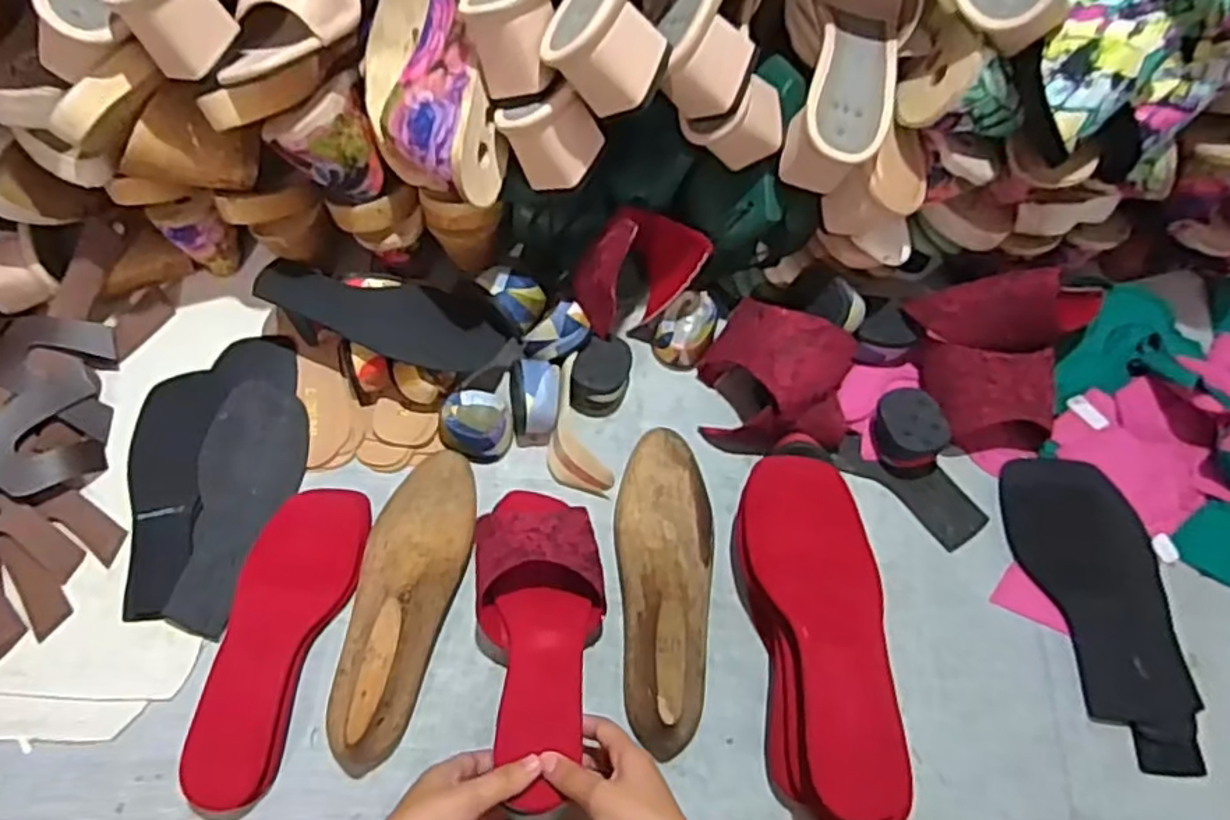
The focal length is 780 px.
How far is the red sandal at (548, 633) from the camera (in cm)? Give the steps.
Edge pixels: (533, 491), (544, 813)
Real span ~ 23.5 cm
Apparent span = sqrt((544 - 533)**2 + (813 - 491)**2) = 322 px
Depth = focal length * real span / apparent span = 780 * 23.5 / 322 = 56.9 cm
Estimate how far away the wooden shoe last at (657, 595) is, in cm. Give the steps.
Edge pixels: (666, 428), (666, 763)
Real span ~ 24.9 cm
Apparent span = 763 - 428 = 335 px
Depth = focal length * real span / apparent span = 780 * 24.9 / 335 = 58.0 cm
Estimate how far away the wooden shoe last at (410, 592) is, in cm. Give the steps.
Edge pixels: (451, 451), (345, 772)
Real span ~ 24.7 cm
Apparent span = sqrt((451 - 345)**2 + (772 - 451)**2) = 338 px
Depth = focal length * real span / apparent span = 780 * 24.7 / 338 = 57.0 cm
